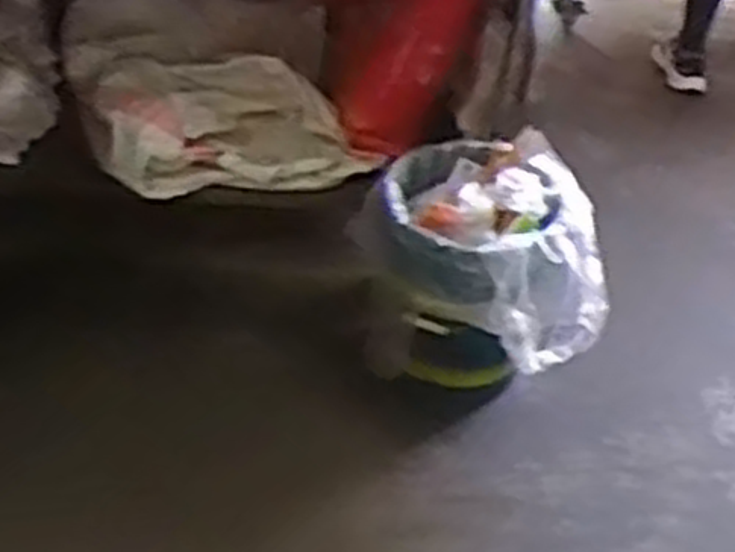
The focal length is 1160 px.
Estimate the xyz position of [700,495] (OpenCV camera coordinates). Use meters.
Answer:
(0.567, 0.373, 1.934)

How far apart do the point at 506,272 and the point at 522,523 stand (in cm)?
42.1

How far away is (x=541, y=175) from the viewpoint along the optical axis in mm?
1903

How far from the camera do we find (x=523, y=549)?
1819 millimetres

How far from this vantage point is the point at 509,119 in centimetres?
226.8

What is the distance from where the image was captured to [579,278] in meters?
1.827

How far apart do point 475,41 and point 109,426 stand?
0.971m

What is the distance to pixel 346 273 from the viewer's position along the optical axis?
2.112 meters

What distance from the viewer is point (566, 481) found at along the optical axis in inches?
75.62

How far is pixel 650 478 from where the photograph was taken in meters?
1.940

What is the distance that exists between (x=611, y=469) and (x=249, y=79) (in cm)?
96.9

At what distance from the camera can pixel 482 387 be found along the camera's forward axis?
198.9 centimetres

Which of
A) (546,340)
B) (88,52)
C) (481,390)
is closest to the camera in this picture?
(546,340)

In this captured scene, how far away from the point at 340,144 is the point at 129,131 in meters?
0.406

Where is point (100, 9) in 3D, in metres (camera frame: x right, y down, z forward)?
(-0.477, -0.479, 2.143)

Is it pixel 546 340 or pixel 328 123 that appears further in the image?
pixel 328 123

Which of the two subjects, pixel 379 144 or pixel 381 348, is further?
pixel 379 144

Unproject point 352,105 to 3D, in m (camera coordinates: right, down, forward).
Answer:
(-0.027, -0.320, 2.188)

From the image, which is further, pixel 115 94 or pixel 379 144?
pixel 379 144

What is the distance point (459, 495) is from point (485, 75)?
0.806m

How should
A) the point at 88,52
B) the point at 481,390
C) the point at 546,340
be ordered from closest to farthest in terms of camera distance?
the point at 546,340 < the point at 481,390 < the point at 88,52

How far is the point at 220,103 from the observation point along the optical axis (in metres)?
2.157

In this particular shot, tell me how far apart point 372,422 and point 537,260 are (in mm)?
413
